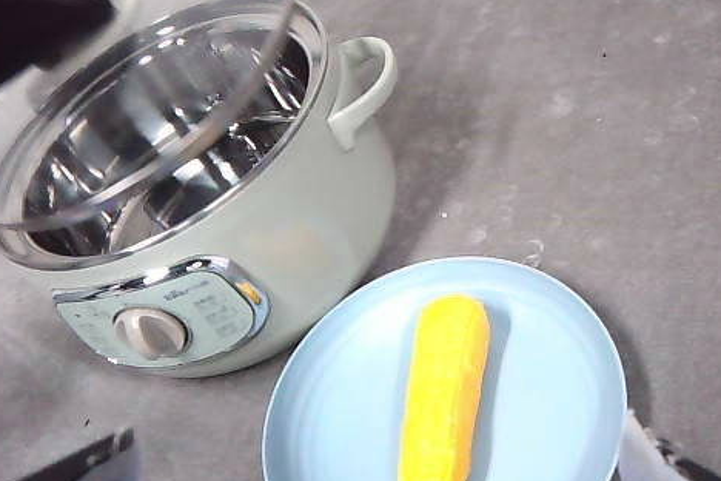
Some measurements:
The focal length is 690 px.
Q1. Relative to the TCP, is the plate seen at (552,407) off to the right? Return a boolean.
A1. true

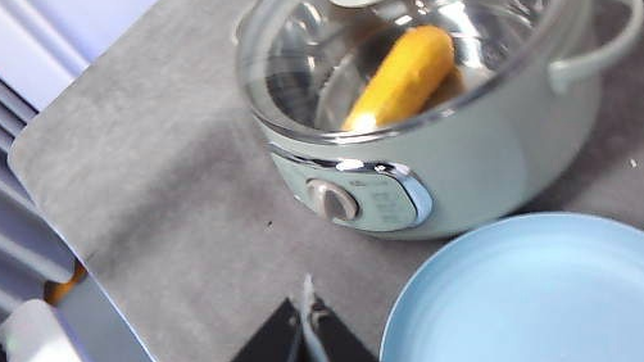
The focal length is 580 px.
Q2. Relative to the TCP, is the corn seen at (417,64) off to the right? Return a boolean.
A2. true

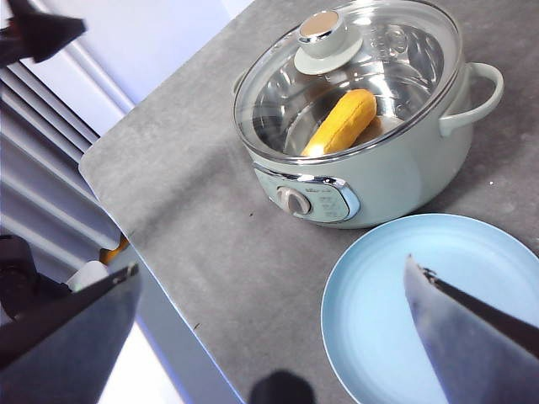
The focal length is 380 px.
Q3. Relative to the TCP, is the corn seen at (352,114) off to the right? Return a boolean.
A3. true

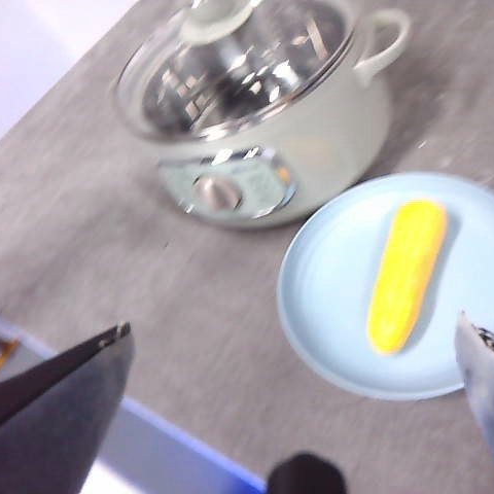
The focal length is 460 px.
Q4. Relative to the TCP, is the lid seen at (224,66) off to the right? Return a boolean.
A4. false

